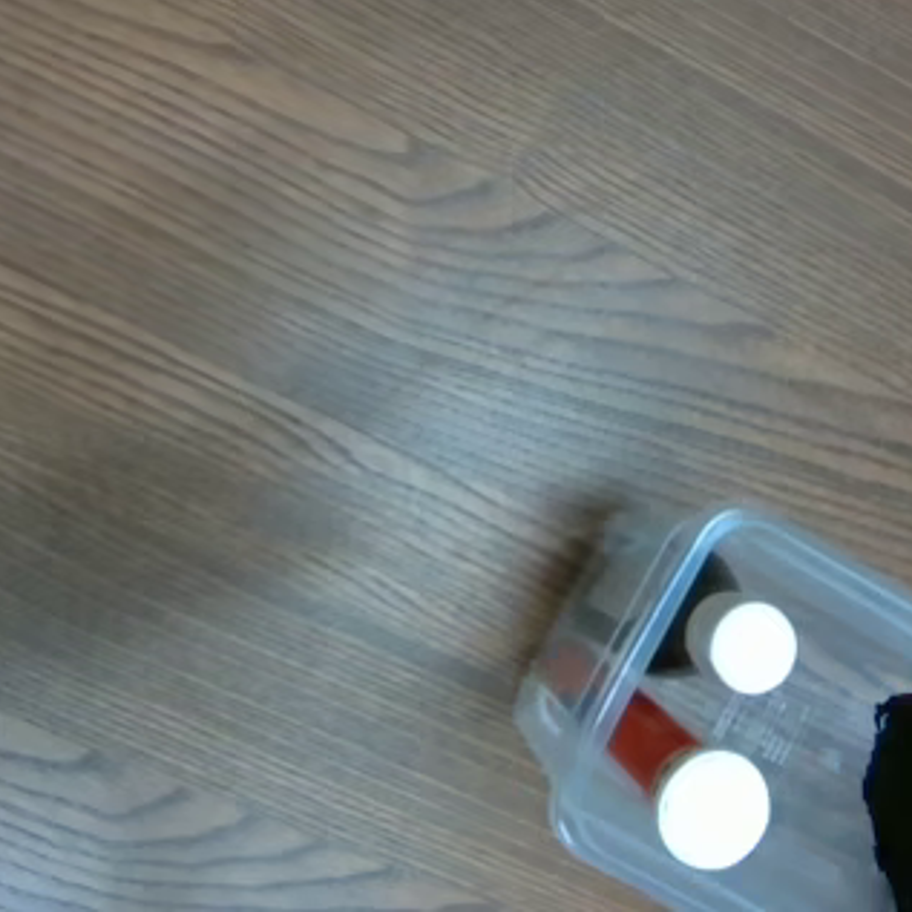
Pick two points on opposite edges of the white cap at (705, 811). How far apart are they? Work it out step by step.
Actual size ≈ 3.3 cm
Endpoints: (657, 811), (769, 811)
Apparent size = 769 − 657 = 112 px
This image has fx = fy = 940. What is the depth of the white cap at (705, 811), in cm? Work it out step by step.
Distance from the camera = focal length × actual size / apparent size = 940 × 3.3 / 112 = 27.7 cm
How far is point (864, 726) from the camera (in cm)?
43.3
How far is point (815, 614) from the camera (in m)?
0.429
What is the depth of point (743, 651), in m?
0.301
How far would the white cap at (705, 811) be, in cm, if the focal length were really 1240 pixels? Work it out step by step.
Distance from the camera = focal length × actual size / apparent size = 1240 × 3.3 / 112 = 36.5 cm
